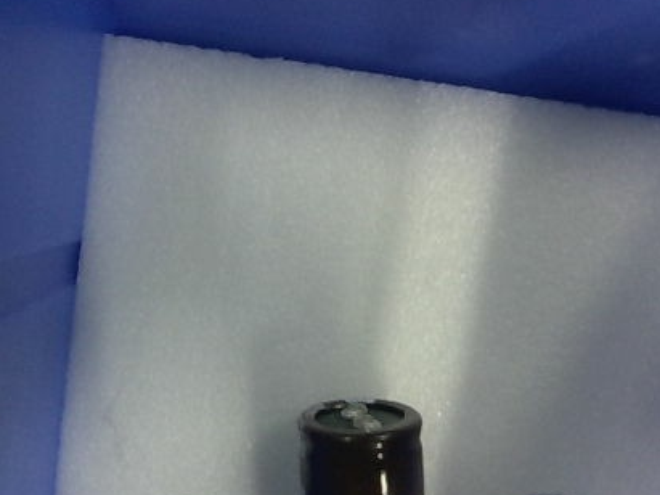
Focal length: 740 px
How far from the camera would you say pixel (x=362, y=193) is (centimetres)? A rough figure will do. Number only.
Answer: 21
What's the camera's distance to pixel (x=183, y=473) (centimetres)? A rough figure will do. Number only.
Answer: 22
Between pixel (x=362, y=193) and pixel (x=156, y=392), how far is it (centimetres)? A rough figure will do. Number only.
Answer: 8
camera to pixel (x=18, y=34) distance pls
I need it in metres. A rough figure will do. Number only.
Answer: 0.15
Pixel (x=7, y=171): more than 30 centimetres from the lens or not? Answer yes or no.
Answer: No
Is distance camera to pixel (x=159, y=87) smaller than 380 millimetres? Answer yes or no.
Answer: Yes
